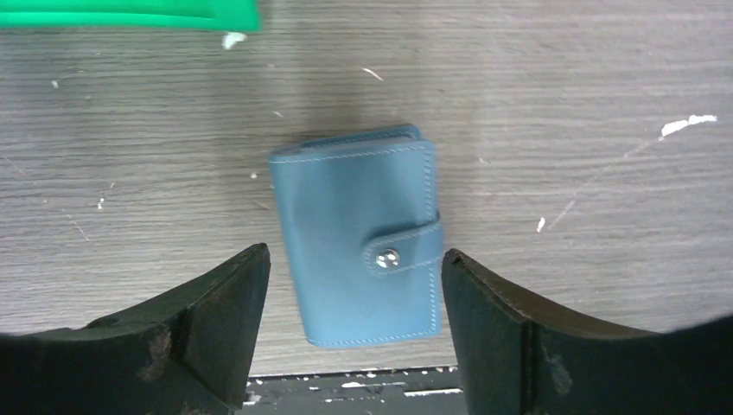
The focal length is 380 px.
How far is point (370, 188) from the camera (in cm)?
16.3
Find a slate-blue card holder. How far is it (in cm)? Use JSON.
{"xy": [352, 181], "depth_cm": 16.2}
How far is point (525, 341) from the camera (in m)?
0.076
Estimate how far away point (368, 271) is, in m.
0.176
